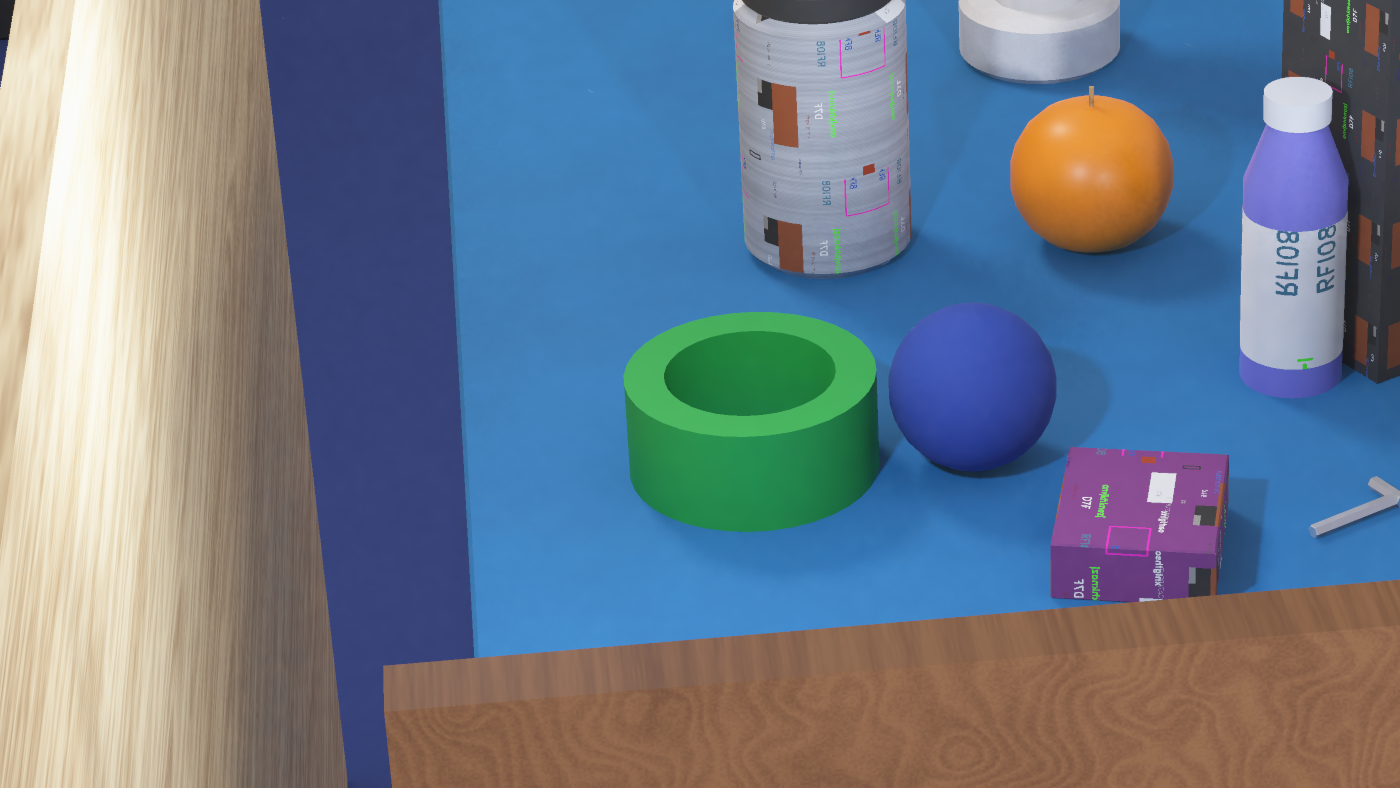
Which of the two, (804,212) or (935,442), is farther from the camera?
(804,212)

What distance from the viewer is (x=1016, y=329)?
175.8cm

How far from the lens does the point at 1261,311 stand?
1.815 meters

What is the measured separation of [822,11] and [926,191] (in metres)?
0.177

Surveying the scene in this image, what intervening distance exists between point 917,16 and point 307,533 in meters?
0.511

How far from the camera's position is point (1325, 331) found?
1.817 m

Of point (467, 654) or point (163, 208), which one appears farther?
point (467, 654)

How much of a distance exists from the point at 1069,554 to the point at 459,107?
0.580 meters

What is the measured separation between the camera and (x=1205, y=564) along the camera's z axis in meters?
1.673

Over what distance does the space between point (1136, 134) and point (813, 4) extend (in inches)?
6.80

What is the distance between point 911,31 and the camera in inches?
86.39

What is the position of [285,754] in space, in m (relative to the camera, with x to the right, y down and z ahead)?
(-0.213, 0.185, 2.066)

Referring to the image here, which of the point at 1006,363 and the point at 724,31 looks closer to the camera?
the point at 1006,363

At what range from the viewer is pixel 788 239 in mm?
1940

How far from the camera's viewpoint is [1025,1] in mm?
2122

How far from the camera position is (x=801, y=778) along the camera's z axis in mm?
980

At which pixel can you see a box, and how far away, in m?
(1139, 525), 1.691 m

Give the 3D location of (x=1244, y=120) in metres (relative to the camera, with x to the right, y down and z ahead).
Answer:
(0.281, -0.141, 2.079)
